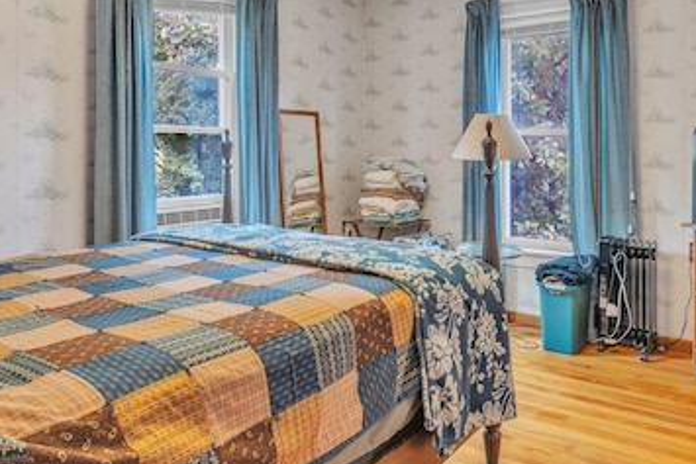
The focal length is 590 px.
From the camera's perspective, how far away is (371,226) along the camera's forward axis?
14.2ft

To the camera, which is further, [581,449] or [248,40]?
[248,40]

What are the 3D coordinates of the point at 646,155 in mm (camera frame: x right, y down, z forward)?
(1866, -474, 3458)

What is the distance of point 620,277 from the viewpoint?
3539 mm

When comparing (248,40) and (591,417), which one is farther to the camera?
(248,40)

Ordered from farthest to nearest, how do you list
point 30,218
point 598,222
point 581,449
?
point 598,222 → point 30,218 → point 581,449

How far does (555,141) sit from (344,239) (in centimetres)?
222

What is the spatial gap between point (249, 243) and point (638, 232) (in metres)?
2.50

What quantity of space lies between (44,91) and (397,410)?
2.24 metres

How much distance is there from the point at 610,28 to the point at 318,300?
2.87m

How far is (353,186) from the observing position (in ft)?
15.6

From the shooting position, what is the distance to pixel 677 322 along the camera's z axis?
347 centimetres

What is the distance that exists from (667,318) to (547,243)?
89 cm

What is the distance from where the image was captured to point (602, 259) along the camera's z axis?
358 centimetres

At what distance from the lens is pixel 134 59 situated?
3045mm

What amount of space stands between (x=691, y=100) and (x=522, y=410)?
208 centimetres

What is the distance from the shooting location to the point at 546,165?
3981 mm

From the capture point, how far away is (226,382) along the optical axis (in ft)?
4.05

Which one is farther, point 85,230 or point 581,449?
point 85,230

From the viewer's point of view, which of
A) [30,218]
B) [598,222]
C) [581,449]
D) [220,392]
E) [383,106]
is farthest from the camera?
[383,106]

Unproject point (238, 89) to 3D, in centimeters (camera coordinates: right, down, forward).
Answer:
(-67, -90, 369)

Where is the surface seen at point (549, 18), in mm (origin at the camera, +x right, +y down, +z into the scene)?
(1382, -1462, 3761)

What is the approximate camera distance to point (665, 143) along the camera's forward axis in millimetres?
3375
